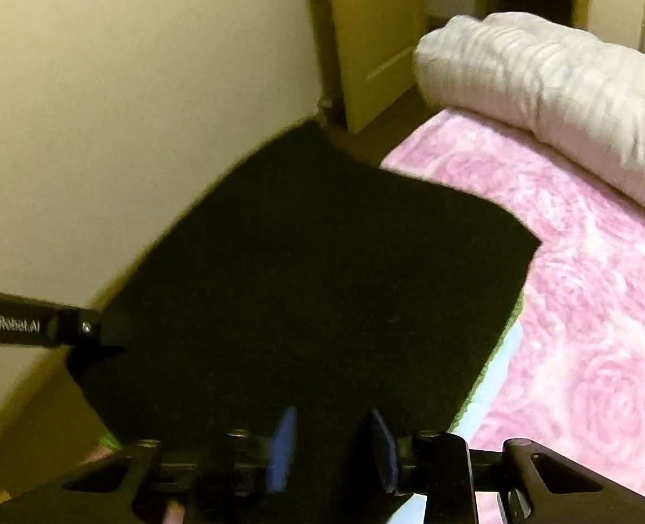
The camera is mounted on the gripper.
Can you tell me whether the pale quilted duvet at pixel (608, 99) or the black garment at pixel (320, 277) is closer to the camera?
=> The black garment
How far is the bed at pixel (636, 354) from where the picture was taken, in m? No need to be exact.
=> ~0.34m
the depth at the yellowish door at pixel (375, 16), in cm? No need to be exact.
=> ~140cm
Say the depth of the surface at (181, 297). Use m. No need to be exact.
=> ~0.23m
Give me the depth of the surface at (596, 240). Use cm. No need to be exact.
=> ~44cm
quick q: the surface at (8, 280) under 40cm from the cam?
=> Nope
